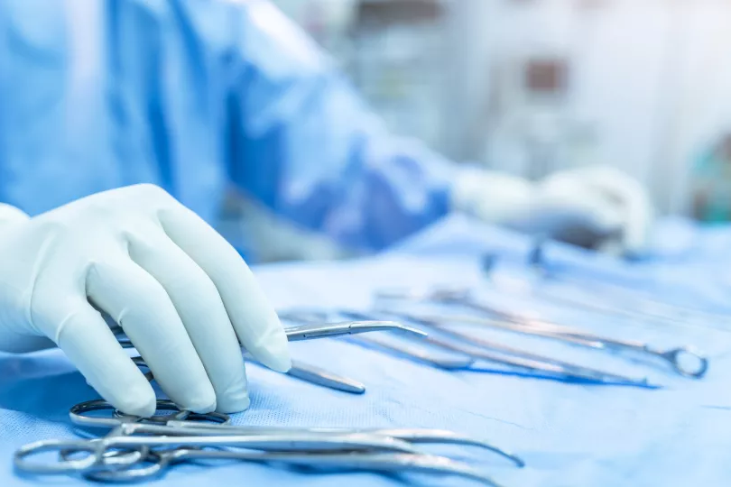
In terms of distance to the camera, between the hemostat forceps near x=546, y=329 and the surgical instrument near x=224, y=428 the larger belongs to the hemostat forceps.
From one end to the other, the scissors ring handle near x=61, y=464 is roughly 0.031 m.
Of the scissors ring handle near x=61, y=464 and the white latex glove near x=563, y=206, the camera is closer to the scissors ring handle.
